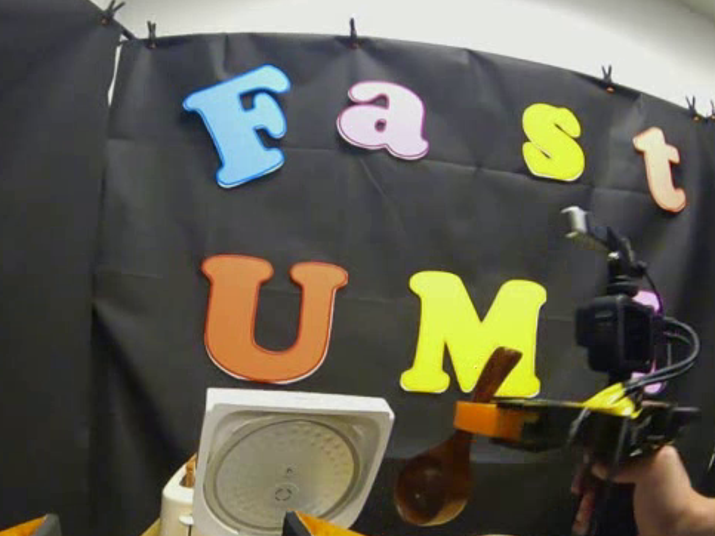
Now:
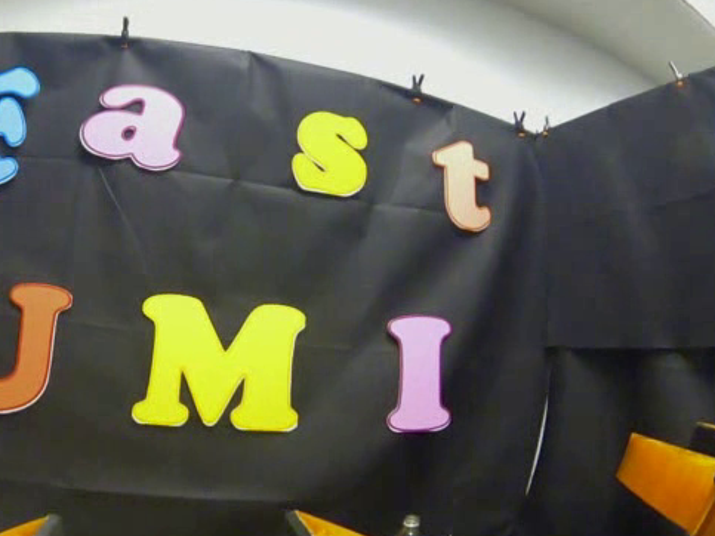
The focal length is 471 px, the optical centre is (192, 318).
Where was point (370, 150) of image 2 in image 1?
[584, 137]
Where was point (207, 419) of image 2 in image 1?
[465, 386]
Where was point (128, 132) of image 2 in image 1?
[379, 124]
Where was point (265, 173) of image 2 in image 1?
[501, 161]
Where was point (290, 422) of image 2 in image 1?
[534, 389]
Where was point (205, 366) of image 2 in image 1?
[463, 337]
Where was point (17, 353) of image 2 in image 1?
[297, 327]
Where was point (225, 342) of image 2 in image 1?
[481, 315]
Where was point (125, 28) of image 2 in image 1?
[352, 28]
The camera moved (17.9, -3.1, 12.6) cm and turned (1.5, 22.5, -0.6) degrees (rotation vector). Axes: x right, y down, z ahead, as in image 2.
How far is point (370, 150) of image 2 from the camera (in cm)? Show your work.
Match in image 1: (584, 137)
Lens distortion: too large to triangulate
Depth by eye ≈ 98.2 cm
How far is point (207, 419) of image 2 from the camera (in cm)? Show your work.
Match in image 1: (465, 386)
Lens distortion: too large to triangulate
Depth by eye ≈ 91.0 cm
